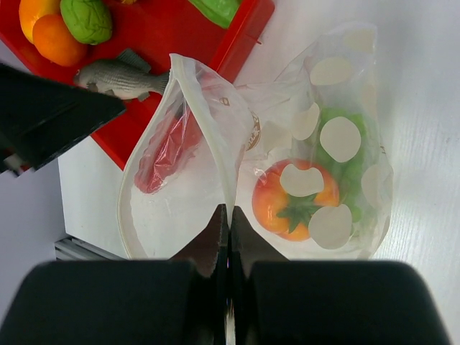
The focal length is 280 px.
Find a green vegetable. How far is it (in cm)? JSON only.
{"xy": [87, 18], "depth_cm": 39.8}
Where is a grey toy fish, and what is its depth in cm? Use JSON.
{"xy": [122, 77], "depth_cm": 41.8}
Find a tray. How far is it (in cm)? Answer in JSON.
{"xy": [159, 28], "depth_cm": 40.6}
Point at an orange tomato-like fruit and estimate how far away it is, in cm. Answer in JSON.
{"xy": [54, 42], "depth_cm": 42.9}
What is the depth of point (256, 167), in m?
0.345
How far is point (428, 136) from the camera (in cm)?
27.7
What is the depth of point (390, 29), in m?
0.275
